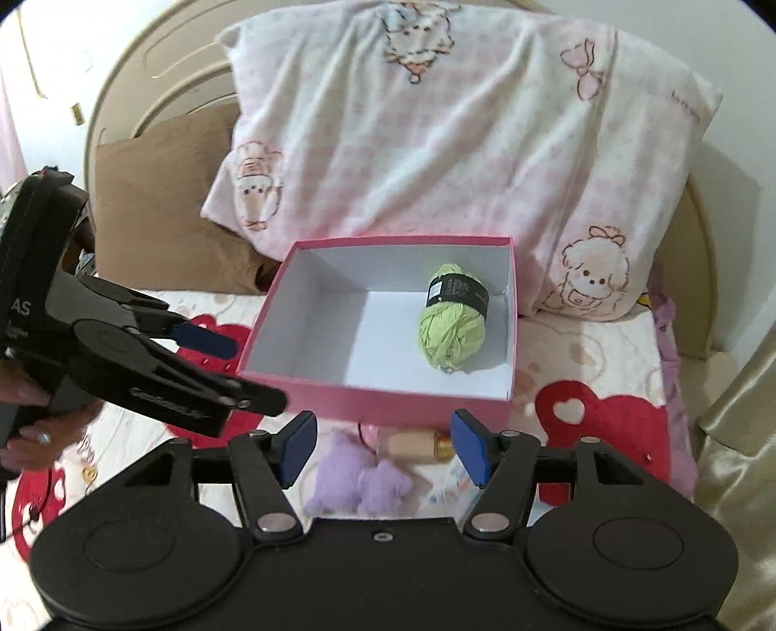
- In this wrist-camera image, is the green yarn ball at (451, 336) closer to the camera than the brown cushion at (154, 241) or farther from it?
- Closer.
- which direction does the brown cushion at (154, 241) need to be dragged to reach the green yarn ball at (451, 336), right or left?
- Right.
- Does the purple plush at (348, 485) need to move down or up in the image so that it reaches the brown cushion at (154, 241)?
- Up.
